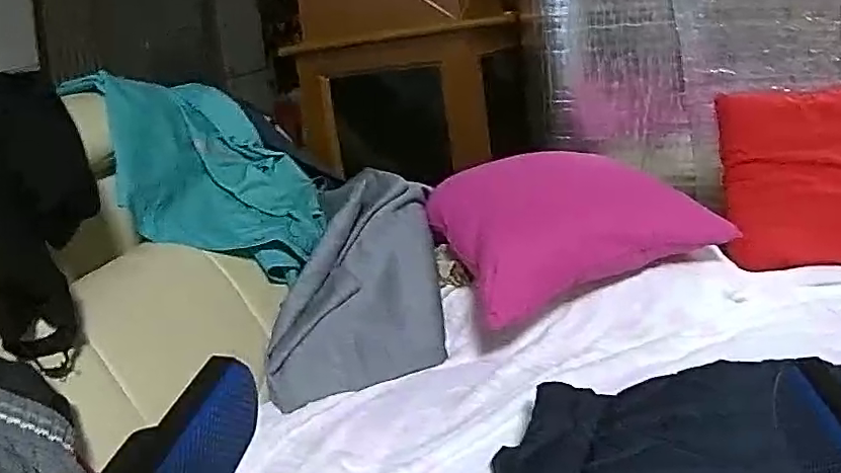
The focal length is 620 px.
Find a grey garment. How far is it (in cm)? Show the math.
Pixel: (360, 300)
Edge pixels: (285, 296), (439, 279)
Size in the image = √((439 - 285)² + (296 - 279)²) = 155 px
Real size ≈ 22.2 cm
Depth = focal length × real size / size in the image = 620 × 22.2 / 155 = 88.8 cm
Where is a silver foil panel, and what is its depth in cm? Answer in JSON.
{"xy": [754, 25], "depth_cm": 111.1}
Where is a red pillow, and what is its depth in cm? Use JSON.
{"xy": [820, 173], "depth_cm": 99.1}
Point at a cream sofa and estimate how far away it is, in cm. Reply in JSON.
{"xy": [176, 300], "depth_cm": 69.6}
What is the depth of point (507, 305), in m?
0.767
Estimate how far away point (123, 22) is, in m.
3.681
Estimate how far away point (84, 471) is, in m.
0.427
